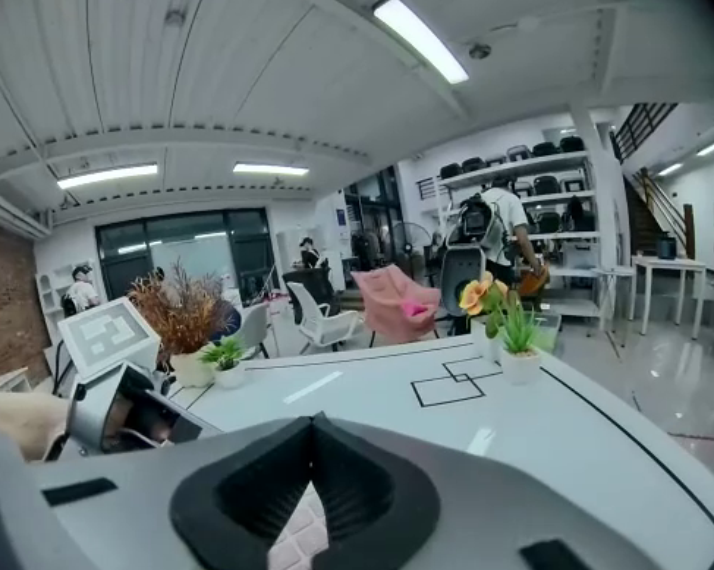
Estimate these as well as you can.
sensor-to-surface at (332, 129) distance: 2767 mm
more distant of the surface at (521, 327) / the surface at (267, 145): the surface at (267, 145)
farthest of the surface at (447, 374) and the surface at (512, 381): the surface at (447, 374)
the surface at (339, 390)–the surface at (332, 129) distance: 3367 mm
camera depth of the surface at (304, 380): 378 mm
